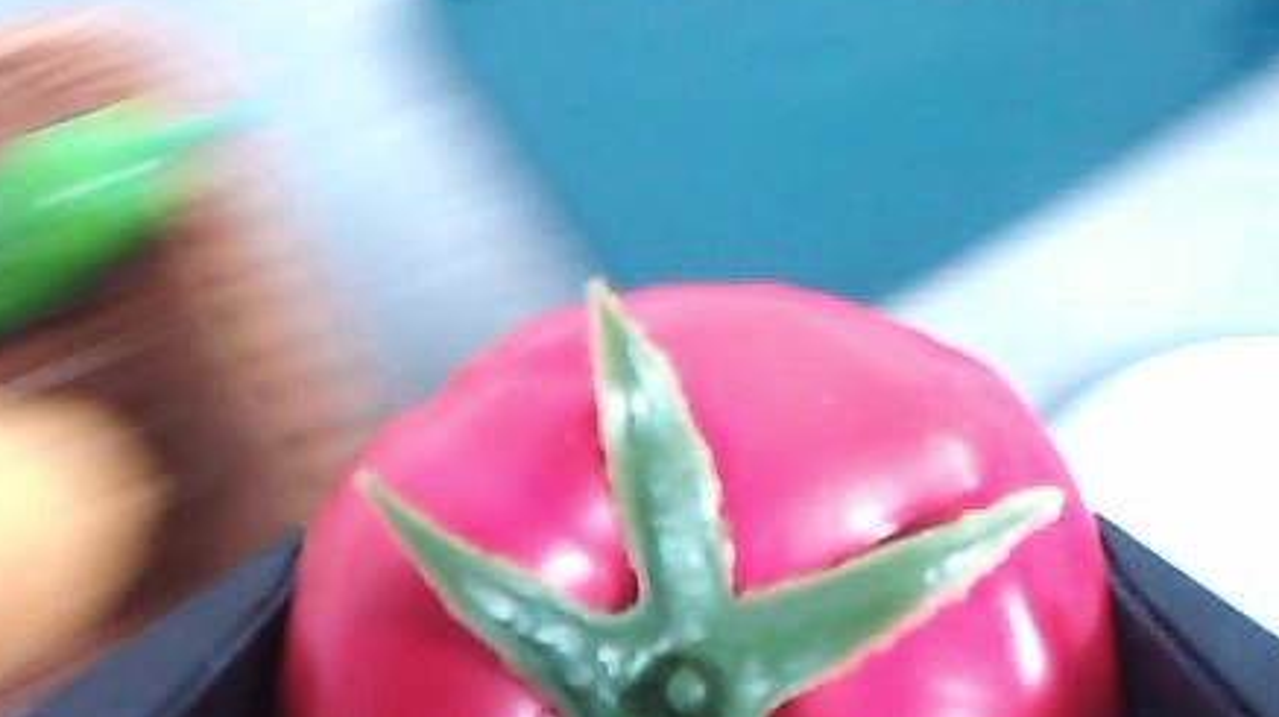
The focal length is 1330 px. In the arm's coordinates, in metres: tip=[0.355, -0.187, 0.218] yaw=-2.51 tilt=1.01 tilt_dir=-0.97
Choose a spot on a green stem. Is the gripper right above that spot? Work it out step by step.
Green stem: at (683, 683)
Where the gripper would land: (714, 560)
Gap right in the picture ≈ -0.003 m
Gap up in the picture ≈ -0.016 m
Picture right, in the arm's axes = (cos(yaw), sin(yaw)) = (cos(-2.51), sin(-2.51)) = (-0.807, -0.590)
Picture up, in the arm's axes = (-sin(yaw), cos(yaw)) = (0.590, -0.807)
Move = gap right × picture right + gap up × picture up = -0.003 × (-0.807, -0.590) + (-0.016) × (0.590, -0.807) = (-0.007, 0.015) m
Goal = tip + move = (0.355, -0.187) + (-0.007, 0.015) = (0.348, -0.172) m
Distance to move = √((-0.007)² + 0.015²) = 0.017 m
Lined up (within 0.02 m)? 0.017 < 0.02, so yes
